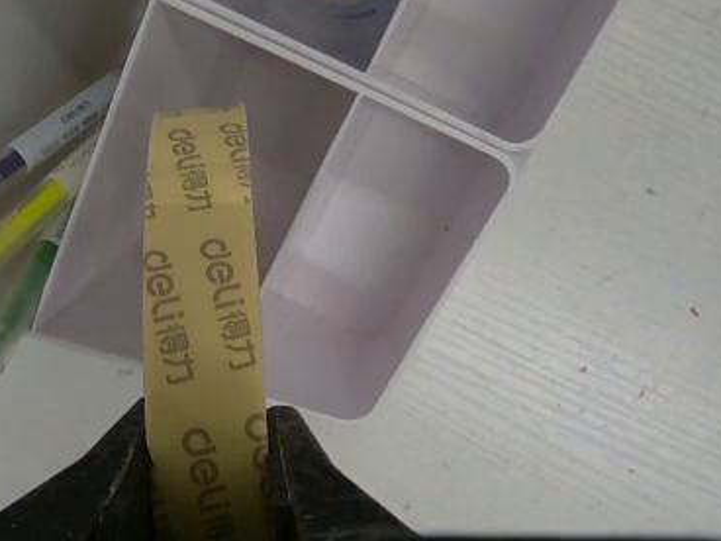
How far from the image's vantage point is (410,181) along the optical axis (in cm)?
29.1

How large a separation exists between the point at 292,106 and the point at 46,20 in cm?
9.4

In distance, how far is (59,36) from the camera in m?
0.232

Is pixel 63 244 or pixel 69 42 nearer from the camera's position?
pixel 63 244

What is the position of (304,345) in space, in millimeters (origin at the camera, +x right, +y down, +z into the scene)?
(-20, 27, 278)

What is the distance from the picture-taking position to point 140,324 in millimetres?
230

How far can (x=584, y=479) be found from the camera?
31.8 centimetres

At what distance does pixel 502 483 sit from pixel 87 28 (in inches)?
9.26

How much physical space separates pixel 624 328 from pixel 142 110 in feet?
0.644

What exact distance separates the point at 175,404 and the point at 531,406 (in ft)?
0.728

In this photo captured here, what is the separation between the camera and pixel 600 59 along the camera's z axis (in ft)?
0.914

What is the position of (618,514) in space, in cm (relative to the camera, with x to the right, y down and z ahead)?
(10.3, 9.9, 32.1)

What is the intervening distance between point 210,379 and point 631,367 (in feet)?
0.742

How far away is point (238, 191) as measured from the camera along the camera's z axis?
0.424ft

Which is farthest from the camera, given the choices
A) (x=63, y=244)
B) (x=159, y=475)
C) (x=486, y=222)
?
(x=486, y=222)

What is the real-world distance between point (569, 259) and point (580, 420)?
0.065 m

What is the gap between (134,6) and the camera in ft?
0.904

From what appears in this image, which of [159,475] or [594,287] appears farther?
[594,287]

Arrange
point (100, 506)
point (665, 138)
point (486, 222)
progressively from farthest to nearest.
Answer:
point (665, 138) > point (486, 222) > point (100, 506)

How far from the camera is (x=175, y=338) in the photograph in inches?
4.63

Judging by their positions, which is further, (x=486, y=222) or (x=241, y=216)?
(x=486, y=222)

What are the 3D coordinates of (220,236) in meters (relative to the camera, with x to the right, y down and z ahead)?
(-0.023, -0.006, 0.125)

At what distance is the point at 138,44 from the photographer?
0.573 ft
